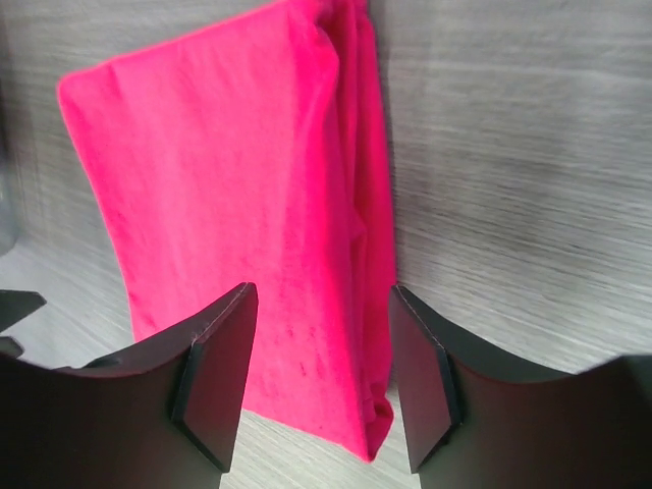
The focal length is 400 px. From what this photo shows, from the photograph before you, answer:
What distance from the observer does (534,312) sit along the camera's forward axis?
0.545 ft

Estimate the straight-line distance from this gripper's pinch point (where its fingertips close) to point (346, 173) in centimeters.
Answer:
5.3

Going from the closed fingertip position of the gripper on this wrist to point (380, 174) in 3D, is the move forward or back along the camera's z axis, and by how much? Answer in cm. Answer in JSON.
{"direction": "forward", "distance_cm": 3.1}

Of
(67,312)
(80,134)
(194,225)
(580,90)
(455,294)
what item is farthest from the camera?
(67,312)

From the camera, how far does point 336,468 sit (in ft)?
0.826

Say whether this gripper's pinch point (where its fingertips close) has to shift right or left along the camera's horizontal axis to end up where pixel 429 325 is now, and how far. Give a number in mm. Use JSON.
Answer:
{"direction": "right", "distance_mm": 28}

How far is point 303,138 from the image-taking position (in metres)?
0.163

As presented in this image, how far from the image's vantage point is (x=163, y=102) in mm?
220

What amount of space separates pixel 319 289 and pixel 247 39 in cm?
11.6

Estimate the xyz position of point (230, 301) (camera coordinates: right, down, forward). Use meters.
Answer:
(-0.029, 0.017, 0.119)

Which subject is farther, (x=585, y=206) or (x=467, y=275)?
(x=467, y=275)

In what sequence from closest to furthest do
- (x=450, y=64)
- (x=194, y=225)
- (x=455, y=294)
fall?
(x=450, y=64), (x=455, y=294), (x=194, y=225)

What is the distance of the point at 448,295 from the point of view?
185mm

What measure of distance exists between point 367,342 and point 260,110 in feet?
0.400

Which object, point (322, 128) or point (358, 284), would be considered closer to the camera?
point (322, 128)

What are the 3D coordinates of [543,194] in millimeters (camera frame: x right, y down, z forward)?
(84, -19, 154)

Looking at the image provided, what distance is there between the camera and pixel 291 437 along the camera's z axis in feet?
0.881

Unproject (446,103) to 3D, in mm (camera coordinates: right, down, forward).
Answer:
(50, -59, 167)

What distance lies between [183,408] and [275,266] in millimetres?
128

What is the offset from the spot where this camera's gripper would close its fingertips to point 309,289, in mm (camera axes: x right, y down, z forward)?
(-6, 3, 32)

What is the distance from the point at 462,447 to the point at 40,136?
440mm

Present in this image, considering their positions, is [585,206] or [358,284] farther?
[358,284]

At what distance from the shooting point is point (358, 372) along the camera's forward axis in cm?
17.6

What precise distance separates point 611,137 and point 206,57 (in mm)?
176

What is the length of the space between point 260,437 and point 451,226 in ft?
0.695

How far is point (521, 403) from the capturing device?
1.91 inches

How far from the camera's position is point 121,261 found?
28.8cm
